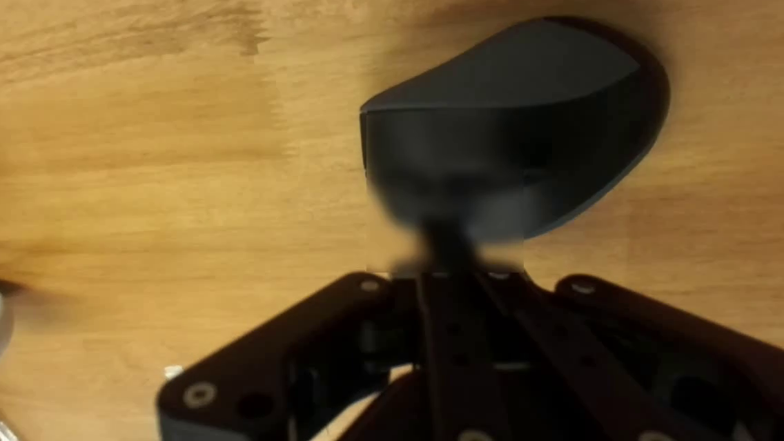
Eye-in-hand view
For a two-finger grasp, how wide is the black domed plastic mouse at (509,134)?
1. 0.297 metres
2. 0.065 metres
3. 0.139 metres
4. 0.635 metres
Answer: 2.
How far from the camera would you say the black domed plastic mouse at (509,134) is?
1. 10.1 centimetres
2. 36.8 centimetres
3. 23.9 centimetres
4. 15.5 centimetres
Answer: 4.
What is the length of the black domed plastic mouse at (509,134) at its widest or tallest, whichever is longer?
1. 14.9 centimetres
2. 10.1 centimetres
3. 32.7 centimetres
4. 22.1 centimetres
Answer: 2.
